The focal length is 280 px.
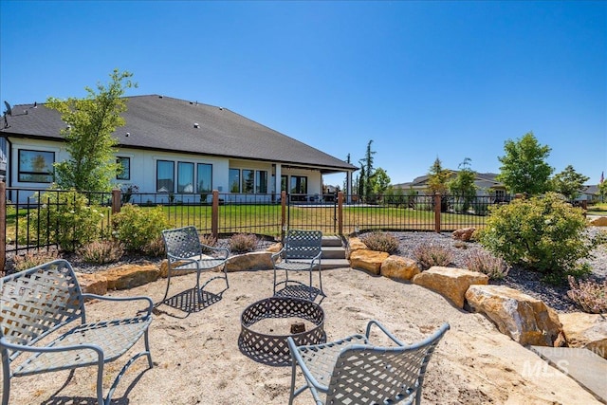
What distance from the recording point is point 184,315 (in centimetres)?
376

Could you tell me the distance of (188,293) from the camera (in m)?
4.53

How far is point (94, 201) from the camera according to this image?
628 cm

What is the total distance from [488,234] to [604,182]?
194ft

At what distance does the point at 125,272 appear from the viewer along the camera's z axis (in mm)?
4773

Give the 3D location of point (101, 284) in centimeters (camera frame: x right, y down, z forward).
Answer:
(-317, 128, 432)

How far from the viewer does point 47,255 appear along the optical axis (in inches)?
182

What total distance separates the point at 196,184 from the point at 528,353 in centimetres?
1610

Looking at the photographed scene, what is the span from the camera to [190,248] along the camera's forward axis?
4941mm

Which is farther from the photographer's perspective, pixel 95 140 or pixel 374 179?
pixel 374 179

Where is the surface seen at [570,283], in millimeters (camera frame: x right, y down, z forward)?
(4278, 1292, 4414)

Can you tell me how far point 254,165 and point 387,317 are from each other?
16656 mm

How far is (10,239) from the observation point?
5.56 meters

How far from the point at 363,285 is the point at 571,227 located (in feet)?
12.5

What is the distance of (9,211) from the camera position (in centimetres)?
546

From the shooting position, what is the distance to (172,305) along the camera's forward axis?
405cm

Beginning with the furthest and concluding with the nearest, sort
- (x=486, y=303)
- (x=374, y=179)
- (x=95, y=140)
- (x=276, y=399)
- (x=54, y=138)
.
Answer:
(x=374, y=179)
(x=54, y=138)
(x=95, y=140)
(x=486, y=303)
(x=276, y=399)

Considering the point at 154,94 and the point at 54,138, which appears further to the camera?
the point at 154,94

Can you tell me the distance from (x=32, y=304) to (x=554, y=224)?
7.30 metres

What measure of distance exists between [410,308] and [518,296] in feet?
4.87

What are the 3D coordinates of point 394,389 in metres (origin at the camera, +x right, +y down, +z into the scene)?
(0.47, 0.97, 1.44)

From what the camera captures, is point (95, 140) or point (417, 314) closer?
point (417, 314)

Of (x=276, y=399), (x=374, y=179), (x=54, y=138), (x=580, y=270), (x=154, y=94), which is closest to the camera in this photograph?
(x=276, y=399)
